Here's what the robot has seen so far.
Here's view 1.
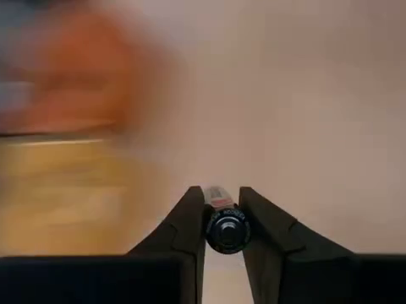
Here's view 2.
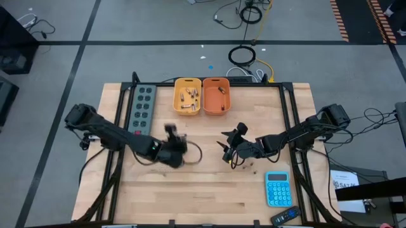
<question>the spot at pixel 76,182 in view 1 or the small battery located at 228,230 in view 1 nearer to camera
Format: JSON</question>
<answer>{"answer": "small battery located at 228,230 in view 1"}</answer>
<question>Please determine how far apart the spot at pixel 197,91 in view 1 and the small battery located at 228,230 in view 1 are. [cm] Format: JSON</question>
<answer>{"answer_cm": 21.2}</answer>
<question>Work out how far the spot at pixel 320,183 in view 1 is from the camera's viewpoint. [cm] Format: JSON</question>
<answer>{"answer_cm": 19.5}</answer>
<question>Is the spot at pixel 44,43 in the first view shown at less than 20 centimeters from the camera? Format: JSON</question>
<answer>{"answer": false}</answer>
